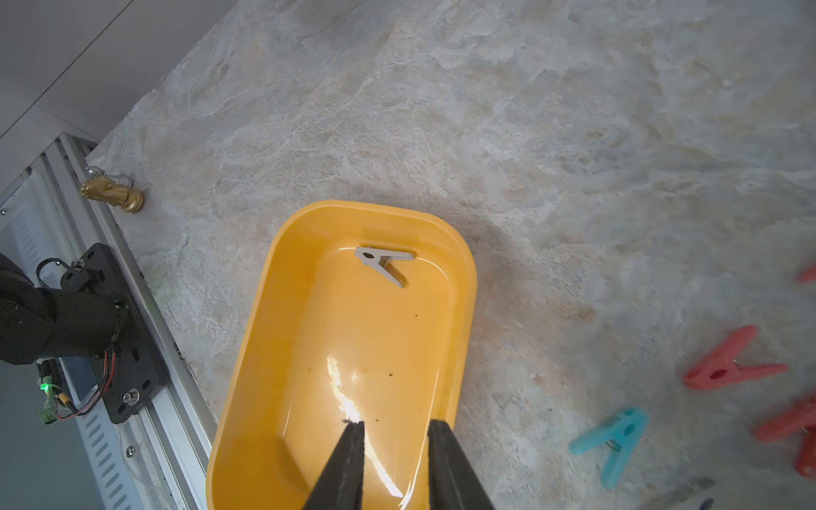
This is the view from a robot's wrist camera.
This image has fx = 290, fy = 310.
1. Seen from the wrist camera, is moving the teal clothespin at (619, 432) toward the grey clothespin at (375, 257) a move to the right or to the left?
left
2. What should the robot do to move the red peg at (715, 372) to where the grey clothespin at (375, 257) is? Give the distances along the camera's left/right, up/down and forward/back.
24.1 centimeters to the left; 7.6 centimeters up; 6.8 centimeters forward
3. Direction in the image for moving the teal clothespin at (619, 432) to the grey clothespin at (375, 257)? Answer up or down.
up
